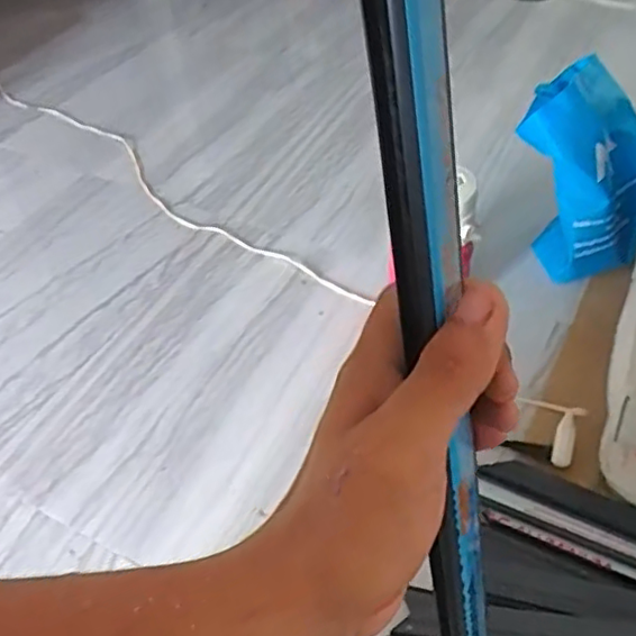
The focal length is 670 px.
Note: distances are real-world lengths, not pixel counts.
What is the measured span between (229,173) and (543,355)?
2.469 feet

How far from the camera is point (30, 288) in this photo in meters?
1.16

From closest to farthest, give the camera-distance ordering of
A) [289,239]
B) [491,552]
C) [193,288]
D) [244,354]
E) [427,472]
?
[427,472] → [491,552] → [244,354] → [193,288] → [289,239]

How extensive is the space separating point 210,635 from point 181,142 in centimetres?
140.3

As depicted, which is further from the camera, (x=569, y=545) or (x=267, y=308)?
(x=267, y=308)

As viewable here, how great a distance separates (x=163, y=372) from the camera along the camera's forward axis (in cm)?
101.0

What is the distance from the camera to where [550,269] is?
110.1 centimetres

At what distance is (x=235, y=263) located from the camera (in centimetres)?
118.6

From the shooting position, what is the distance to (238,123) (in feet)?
5.32

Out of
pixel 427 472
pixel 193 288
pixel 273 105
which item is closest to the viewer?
pixel 427 472

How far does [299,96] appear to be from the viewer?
1.63m

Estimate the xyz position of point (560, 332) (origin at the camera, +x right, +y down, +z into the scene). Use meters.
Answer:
(0.370, 0.022, 1.021)

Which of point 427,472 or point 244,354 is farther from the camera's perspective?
point 244,354

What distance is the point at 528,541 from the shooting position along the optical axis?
0.77 meters

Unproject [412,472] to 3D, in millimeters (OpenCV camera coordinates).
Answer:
(26, 42, 183)

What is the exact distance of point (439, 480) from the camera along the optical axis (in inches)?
7.35

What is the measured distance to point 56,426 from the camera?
0.95 metres

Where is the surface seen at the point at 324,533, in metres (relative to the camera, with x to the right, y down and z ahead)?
(0.002, 0.062, 0.193)

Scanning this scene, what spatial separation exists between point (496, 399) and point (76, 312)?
3.240 feet

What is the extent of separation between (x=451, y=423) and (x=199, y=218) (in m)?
1.17

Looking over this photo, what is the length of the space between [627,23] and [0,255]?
1744mm

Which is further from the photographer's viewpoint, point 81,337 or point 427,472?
point 81,337

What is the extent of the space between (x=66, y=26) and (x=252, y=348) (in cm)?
166.8
